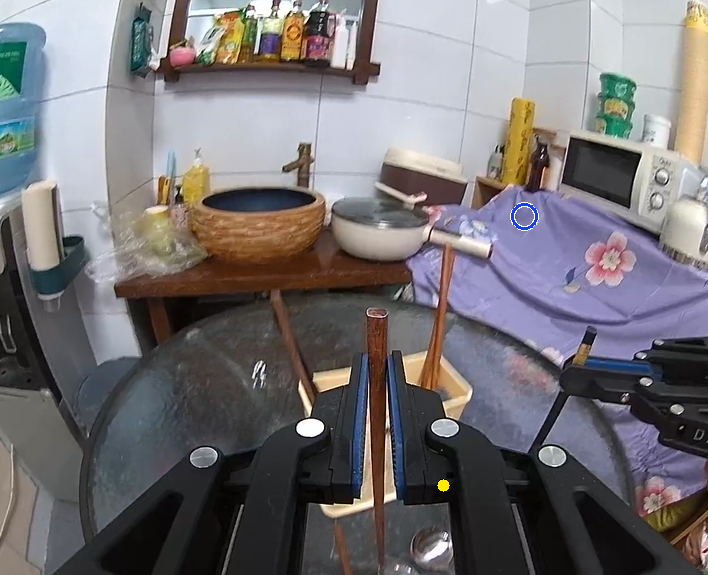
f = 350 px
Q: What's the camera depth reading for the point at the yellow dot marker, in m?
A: 0.065
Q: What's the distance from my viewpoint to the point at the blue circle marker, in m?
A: 1.081
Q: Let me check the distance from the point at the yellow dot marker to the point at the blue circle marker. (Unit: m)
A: 1.200
